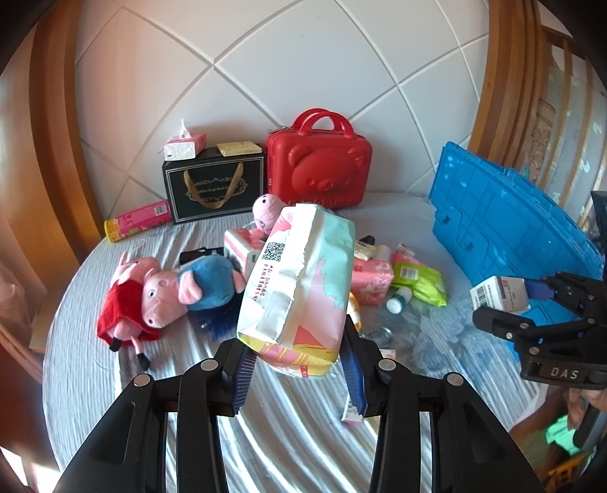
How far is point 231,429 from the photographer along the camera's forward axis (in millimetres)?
265

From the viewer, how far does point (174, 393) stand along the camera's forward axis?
64 millimetres

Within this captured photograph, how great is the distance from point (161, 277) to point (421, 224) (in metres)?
0.78

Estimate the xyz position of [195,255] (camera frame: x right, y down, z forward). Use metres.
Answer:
(-0.230, -0.010, 0.478)

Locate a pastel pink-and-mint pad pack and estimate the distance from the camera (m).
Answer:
(299, 280), 0.098 m

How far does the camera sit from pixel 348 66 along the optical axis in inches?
21.08

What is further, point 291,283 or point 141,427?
point 291,283

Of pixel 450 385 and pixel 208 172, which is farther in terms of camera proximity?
pixel 208 172

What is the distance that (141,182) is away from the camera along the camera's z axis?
609 millimetres

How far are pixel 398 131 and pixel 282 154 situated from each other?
505 mm

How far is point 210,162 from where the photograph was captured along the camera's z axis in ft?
1.73

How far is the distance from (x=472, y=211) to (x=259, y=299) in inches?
23.57

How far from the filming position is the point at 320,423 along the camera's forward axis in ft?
0.95

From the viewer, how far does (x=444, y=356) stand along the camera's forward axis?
37.6 centimetres

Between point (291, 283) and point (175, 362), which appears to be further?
point (175, 362)

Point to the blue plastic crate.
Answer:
[508,224]

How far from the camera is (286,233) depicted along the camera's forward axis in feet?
0.37

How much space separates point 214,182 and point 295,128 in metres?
0.26

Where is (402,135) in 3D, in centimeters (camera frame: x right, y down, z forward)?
(39.4, -47.8, 74.9)
